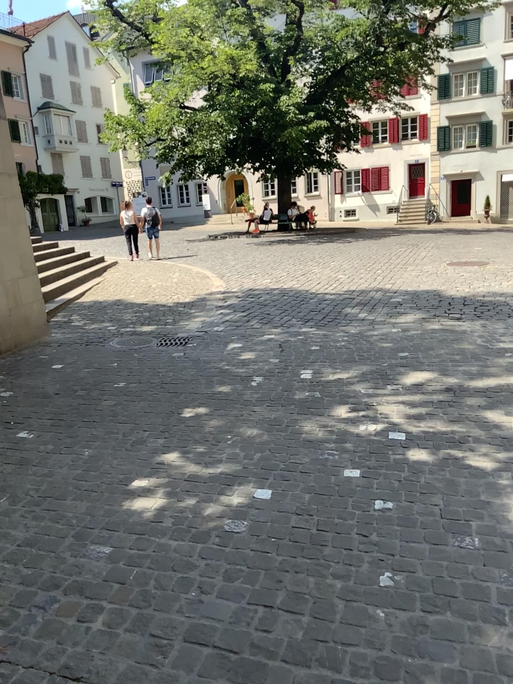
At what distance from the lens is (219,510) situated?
8.75 feet

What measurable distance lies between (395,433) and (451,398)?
78cm

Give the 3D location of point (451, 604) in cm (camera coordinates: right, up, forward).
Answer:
(68, -93, 200)

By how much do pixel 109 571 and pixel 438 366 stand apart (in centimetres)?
336

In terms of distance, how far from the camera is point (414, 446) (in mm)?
3330

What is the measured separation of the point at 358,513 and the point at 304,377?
2104mm

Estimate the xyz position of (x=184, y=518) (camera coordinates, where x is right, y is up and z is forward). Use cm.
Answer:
(-34, -82, 261)

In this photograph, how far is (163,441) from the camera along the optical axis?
11.5 ft

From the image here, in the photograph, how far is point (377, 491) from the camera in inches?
111

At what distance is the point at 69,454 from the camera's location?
3377mm

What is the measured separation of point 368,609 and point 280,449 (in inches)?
55.7

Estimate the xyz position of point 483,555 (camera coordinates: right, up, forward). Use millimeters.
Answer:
(902, -861, 2266)

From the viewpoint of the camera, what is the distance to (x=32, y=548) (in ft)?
8.01

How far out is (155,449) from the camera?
11.2 feet

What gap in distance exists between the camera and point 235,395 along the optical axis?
4281mm

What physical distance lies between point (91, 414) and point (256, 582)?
226cm

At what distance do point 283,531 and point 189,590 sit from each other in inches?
20.7

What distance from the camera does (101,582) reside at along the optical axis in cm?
219
